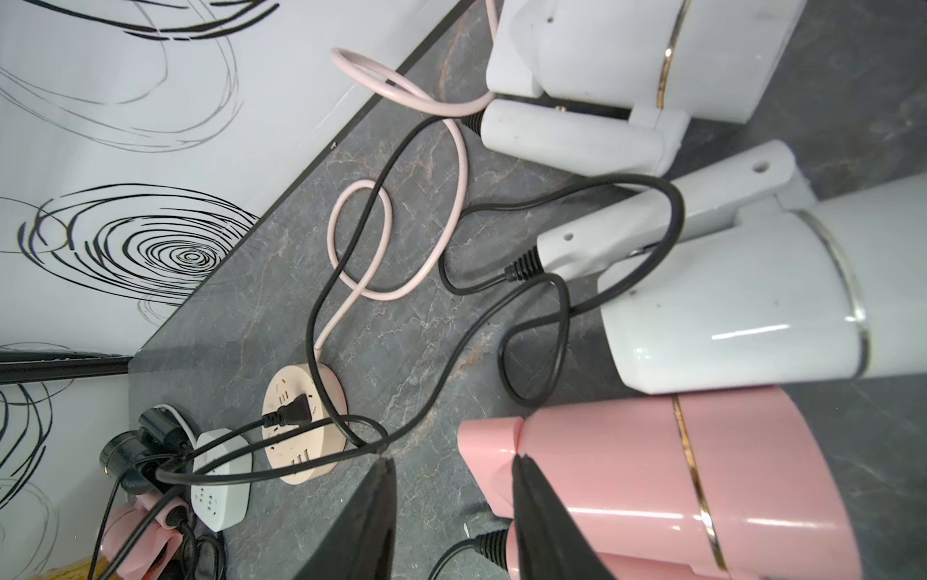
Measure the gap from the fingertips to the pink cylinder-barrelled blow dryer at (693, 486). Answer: The gap between the jaw tips and the pink cylinder-barrelled blow dryer at (693, 486) is about 101 mm.
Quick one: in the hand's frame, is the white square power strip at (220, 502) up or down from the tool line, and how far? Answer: In gripper coordinates, the vertical correction needed to align with the white square power strip at (220, 502) is 301 mm down.
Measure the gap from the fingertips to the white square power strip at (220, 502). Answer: The gap between the jaw tips and the white square power strip at (220, 502) is about 449 mm.
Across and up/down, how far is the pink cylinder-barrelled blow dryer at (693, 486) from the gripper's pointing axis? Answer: In the gripper's frame, pointing the fingers straight at the pink cylinder-barrelled blow dryer at (693, 486) calls for a shift of 93 mm to the right and 33 mm down.
